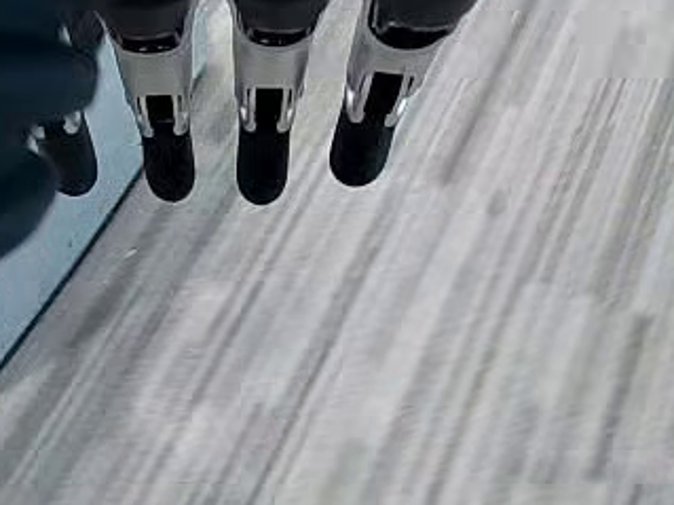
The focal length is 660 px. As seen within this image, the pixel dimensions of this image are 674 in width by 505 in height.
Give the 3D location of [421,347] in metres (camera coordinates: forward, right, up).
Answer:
(0.765, 0.092, -0.107)

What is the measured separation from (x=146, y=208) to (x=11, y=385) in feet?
0.961

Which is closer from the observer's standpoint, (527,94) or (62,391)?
(62,391)

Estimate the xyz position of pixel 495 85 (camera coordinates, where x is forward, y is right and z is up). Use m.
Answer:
(0.972, 0.198, 0.212)

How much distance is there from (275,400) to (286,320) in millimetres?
103

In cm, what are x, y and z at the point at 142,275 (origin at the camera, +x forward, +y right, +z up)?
(84.4, -25.1, -2.8)

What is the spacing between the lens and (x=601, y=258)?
0.817 meters

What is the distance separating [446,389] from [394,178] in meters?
0.294

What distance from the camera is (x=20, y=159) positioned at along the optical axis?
5.8cm

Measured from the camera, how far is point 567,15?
1.030 meters

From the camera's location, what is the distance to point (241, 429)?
723 millimetres

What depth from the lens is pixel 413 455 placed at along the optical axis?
698mm

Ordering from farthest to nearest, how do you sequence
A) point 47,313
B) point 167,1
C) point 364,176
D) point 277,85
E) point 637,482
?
point 47,313 > point 637,482 > point 364,176 > point 277,85 > point 167,1

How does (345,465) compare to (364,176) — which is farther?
(345,465)

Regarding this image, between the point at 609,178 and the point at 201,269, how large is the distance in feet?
1.615

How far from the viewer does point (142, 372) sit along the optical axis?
0.768 metres

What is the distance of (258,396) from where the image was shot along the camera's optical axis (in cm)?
74.4

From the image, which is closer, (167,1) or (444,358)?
(167,1)

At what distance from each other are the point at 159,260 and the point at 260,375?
21.9cm

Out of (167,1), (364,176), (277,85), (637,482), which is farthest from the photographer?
(637,482)

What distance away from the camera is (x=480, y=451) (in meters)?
0.696

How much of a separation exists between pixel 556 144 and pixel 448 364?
1.068 feet

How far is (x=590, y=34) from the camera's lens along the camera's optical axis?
1008 mm
